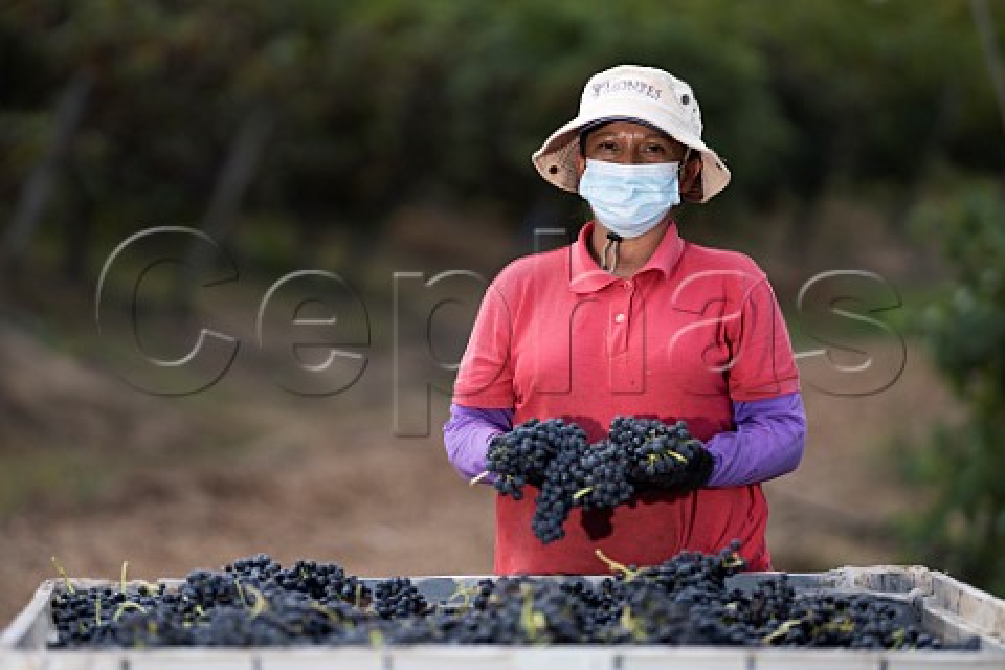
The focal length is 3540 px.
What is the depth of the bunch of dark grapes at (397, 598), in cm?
660.4
